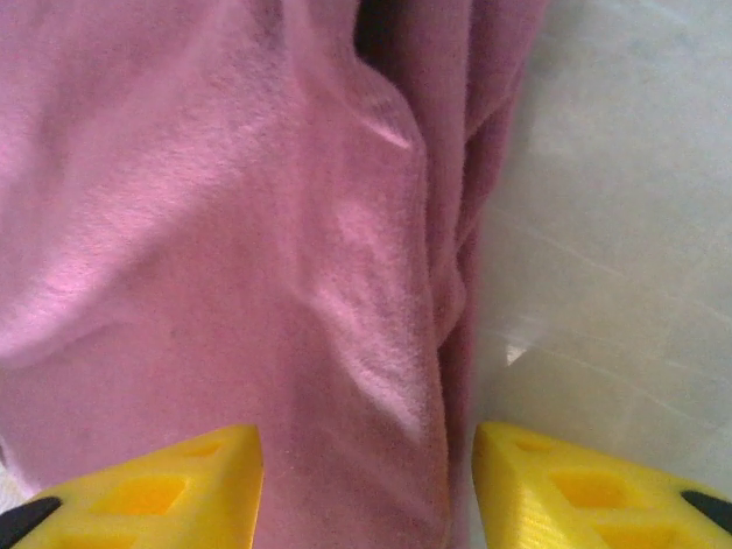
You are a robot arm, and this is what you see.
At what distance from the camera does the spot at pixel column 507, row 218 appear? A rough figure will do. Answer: 8 cm
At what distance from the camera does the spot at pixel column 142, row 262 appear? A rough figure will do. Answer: 12 cm
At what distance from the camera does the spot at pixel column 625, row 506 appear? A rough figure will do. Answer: 7 cm
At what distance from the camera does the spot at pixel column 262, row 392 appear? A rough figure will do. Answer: 12 cm
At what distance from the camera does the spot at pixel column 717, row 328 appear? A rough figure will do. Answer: 7 cm
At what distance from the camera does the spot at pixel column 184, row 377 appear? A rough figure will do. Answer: 13 cm
